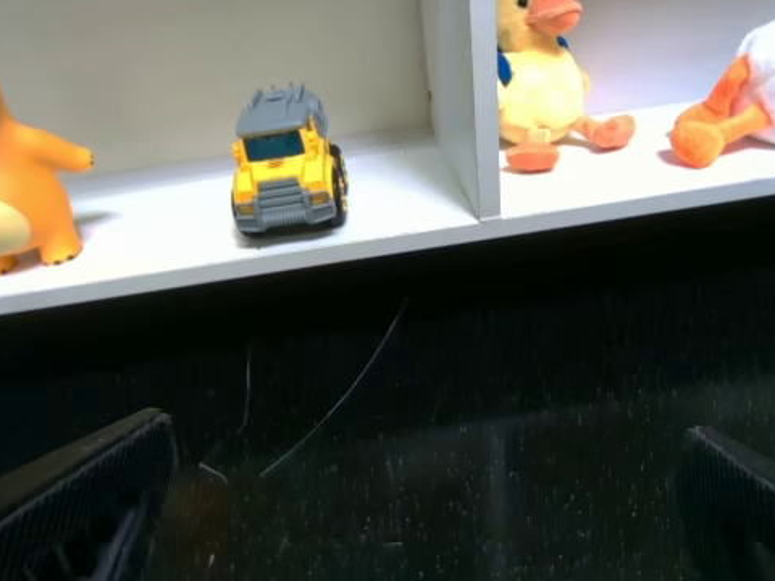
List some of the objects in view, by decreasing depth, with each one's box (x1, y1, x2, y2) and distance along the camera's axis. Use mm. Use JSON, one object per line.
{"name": "yellow duck plush toy", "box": [497, 0, 635, 173], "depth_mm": 363}
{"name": "yellow toy truck", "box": [232, 84, 347, 237], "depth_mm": 292}

